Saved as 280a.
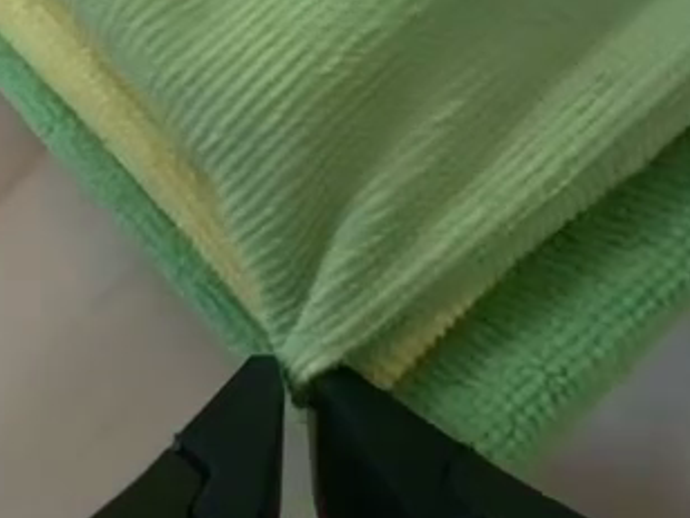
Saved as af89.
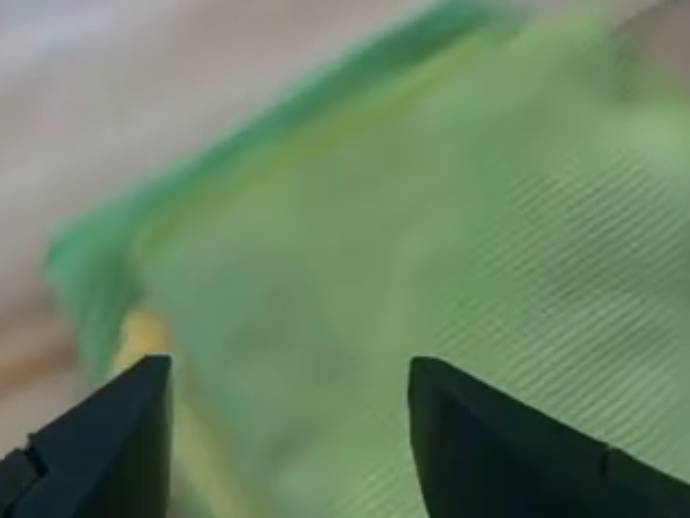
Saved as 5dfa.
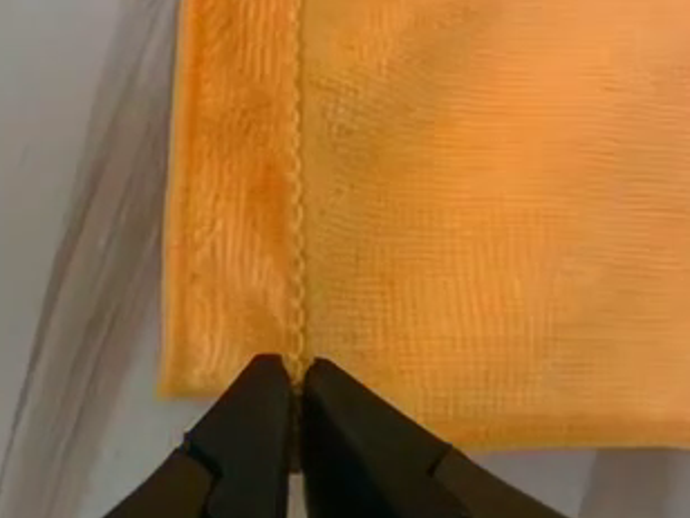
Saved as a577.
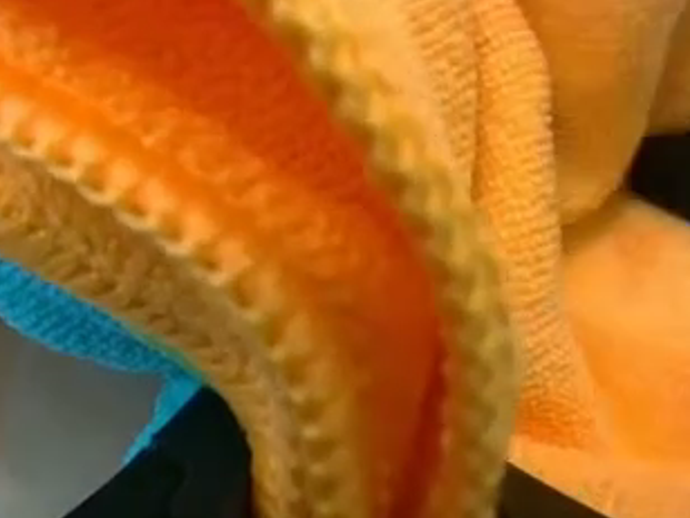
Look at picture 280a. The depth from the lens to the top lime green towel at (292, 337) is 10 centimeters.
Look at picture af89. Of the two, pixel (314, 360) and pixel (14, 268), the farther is pixel (14, 268).
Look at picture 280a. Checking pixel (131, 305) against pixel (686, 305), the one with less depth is pixel (686, 305).
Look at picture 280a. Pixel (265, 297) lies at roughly 10 centimeters from the camera.
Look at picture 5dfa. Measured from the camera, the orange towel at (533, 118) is 15 centimeters away.
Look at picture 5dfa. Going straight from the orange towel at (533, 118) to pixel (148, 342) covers 9 centimeters.
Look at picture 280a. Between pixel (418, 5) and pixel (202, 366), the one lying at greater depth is pixel (202, 366).
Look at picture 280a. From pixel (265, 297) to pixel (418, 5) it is 4 centimeters.
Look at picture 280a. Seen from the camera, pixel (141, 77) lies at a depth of 10 centimeters.
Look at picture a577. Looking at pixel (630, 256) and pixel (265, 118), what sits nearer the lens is pixel (265, 118).
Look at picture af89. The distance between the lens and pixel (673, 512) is 7 centimeters.
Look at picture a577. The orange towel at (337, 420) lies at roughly 7 centimeters from the camera.
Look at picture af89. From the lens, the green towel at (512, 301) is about 16 centimeters away.
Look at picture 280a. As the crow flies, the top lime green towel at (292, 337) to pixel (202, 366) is 4 centimeters.
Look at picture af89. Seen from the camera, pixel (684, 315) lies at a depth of 17 centimeters.
